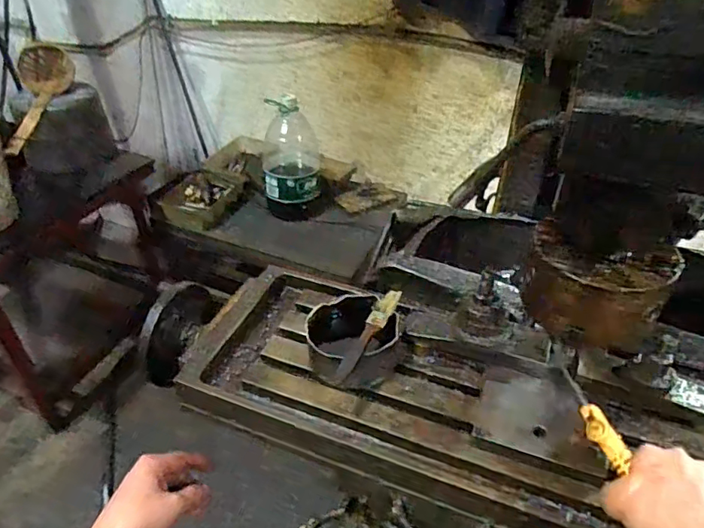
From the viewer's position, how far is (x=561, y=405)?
57.2 cm

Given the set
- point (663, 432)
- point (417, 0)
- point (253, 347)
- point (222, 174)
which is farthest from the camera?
point (222, 174)

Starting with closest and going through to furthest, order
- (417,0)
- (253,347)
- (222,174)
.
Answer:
(253,347)
(417,0)
(222,174)

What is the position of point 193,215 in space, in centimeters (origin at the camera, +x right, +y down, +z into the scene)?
(-49.4, -15.1, 159.9)

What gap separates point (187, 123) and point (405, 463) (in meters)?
1.953

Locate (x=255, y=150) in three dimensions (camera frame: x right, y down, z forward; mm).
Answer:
(-369, -435, 1967)

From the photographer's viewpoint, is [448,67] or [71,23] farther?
[71,23]

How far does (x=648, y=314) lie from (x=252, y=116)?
190.1 centimetres

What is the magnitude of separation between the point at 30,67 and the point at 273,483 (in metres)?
1.361

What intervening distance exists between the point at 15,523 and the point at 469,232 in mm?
1462

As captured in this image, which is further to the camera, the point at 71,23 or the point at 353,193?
the point at 71,23

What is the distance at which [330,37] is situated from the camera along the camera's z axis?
1.731m

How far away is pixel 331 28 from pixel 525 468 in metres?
1.569

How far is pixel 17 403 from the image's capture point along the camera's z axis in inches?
60.63

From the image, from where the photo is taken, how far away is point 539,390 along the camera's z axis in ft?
1.915

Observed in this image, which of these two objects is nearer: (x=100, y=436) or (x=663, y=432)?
(x=663, y=432)

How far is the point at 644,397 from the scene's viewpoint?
591 mm

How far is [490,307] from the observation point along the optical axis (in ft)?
1.899

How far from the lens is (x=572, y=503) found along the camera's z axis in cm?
51.2

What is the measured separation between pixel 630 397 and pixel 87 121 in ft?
4.687

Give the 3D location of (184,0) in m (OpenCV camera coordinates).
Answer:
(-0.615, -0.968, 1.882)

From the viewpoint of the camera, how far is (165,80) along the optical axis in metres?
2.032

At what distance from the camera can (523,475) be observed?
0.533 meters
